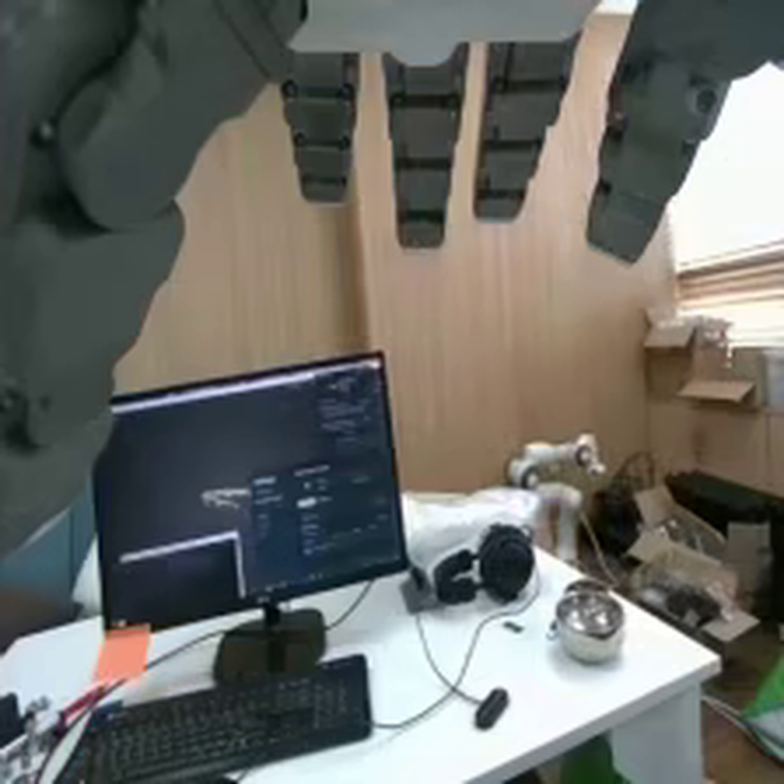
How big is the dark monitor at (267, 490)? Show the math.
True size ≈ 52.7 cm
Endpoints: (99, 519), (393, 470)
Apparent size = sqrt((393 - 99)^2 + (519 - 470)^2) = 298 px
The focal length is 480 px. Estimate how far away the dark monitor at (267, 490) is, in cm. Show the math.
Depth = focal length * true size / apparent size = 480 * 52.7 / 298 = 84.9 cm
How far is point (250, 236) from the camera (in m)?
2.493
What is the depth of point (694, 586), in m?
1.905
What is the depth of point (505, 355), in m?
2.721
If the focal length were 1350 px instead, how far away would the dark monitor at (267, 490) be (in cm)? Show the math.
Depth = focal length * true size / apparent size = 1350 * 52.7 / 298 = 238.7 cm
